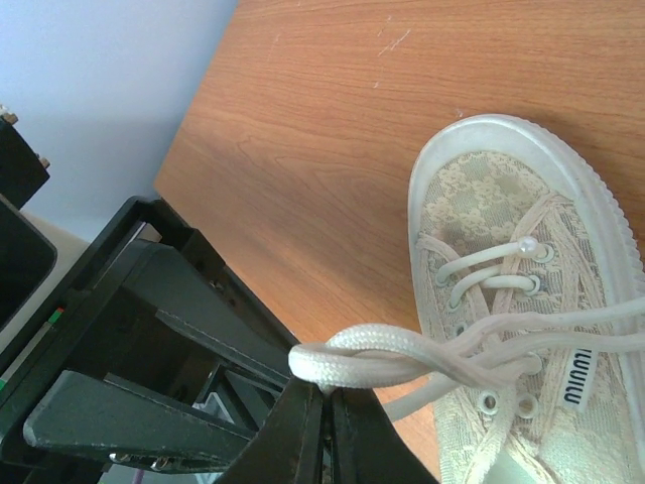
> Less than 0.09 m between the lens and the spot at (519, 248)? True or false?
False
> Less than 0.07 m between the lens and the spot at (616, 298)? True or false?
False
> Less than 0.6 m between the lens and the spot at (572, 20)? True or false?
True
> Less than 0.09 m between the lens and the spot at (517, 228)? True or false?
False
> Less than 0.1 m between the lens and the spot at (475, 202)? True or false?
False
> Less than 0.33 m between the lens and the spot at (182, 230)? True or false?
True
